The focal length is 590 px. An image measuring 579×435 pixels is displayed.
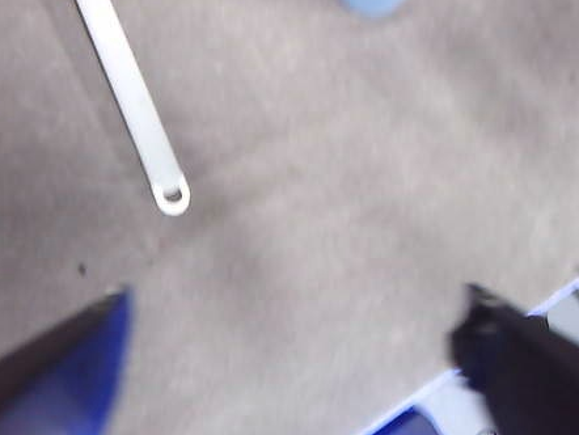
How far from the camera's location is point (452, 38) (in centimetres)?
45.0

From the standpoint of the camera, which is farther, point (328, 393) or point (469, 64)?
point (469, 64)

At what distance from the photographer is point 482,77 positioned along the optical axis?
0.444m

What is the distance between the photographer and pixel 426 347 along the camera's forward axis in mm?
358

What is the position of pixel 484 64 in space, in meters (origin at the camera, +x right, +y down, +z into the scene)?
(0.149, -0.117, 0.449)

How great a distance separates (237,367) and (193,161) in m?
0.124

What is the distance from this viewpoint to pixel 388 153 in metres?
0.398

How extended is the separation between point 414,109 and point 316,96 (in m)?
0.073

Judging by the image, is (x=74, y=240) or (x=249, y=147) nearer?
(x=74, y=240)

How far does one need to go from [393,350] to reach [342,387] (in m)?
0.038

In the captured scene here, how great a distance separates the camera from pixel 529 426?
10.5 centimetres

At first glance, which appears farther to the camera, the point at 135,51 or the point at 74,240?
the point at 135,51

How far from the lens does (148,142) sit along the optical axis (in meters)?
0.344

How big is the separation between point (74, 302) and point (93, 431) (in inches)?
8.50

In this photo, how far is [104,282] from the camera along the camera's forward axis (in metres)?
0.324

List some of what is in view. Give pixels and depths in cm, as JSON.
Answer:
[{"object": "brush", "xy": [117, 67], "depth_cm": 35.2}]

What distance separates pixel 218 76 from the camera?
38.6 centimetres

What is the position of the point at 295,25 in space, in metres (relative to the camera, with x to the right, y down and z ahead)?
(0.004, -0.137, 0.417)
